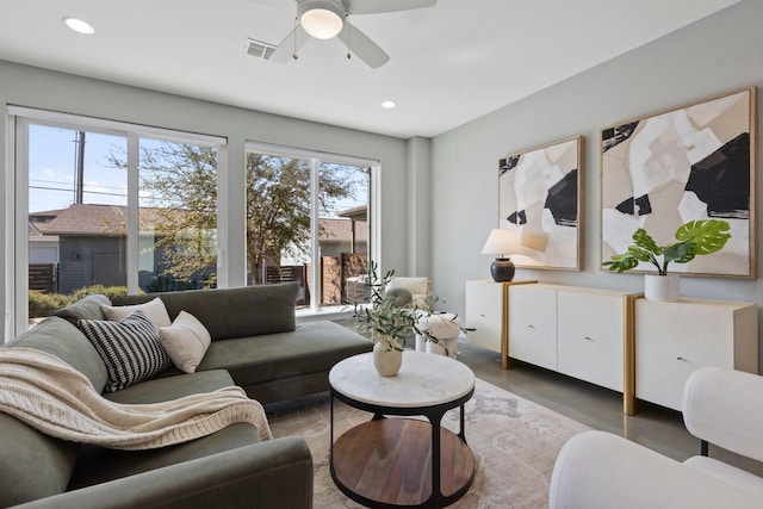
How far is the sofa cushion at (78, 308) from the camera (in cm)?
196.0
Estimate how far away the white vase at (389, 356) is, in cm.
176.5
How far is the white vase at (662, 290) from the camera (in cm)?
223.8
